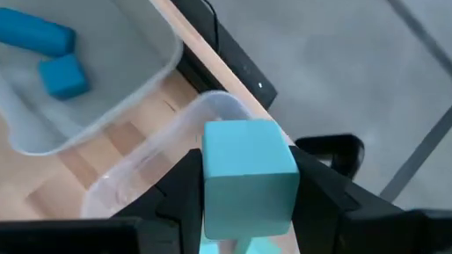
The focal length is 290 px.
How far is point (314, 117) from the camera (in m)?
1.25
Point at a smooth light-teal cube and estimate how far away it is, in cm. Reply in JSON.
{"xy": [248, 176], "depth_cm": 8.3}
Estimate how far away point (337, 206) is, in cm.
6.3
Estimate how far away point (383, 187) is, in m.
1.27
